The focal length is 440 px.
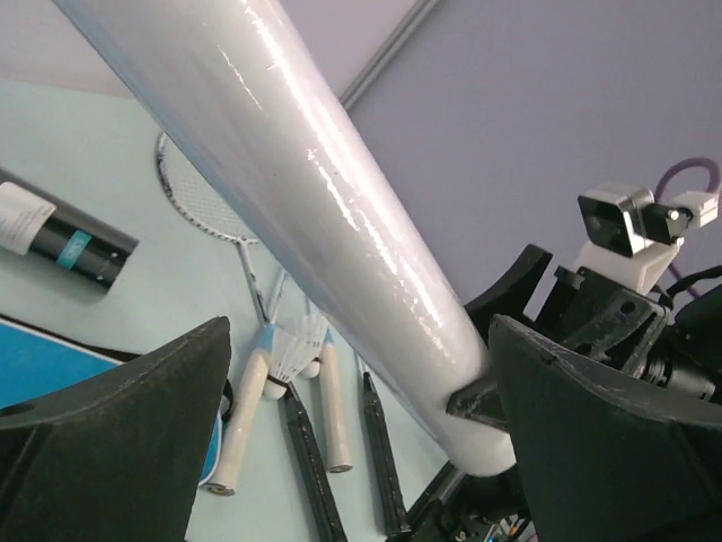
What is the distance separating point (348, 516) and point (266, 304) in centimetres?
27.9

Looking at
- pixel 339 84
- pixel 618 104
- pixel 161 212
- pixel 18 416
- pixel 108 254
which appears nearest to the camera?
pixel 18 416

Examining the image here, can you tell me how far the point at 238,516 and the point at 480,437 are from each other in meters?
0.280

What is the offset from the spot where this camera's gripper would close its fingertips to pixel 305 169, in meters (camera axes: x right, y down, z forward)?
(-0.021, -0.059, 0.023)

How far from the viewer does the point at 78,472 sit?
70 millimetres

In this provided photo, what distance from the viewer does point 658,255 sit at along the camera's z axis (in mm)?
268

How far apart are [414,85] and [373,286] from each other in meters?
0.834

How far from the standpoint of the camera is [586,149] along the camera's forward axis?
2.535 ft

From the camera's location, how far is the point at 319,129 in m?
0.172

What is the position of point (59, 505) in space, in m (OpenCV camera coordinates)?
(-0.047, 0.036, 0.067)

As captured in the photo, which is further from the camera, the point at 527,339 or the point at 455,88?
the point at 455,88

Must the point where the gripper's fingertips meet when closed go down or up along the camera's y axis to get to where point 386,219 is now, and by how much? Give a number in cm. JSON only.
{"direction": "up", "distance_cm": 4.2}

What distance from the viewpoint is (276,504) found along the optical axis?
1.487 feet

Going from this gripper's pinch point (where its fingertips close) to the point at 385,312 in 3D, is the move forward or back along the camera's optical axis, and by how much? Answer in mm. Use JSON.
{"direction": "forward", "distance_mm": 62}

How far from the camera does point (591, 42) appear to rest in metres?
0.739

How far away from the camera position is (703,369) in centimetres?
29.9

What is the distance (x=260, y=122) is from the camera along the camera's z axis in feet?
0.528

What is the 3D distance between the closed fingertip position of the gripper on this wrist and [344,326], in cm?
7.4

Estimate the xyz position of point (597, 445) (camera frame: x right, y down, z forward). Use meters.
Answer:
(0.043, 0.032, 0.081)

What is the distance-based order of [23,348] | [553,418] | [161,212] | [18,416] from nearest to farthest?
[18,416] → [553,418] → [23,348] → [161,212]

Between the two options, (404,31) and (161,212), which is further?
(404,31)

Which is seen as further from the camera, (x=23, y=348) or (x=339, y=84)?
(x=339, y=84)

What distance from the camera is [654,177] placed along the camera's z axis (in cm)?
72.5

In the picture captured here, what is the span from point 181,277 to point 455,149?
0.607 m

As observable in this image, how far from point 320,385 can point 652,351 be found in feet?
1.252

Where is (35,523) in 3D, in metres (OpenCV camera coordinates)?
(-0.049, 0.037, 0.065)

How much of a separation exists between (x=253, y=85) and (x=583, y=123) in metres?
0.770
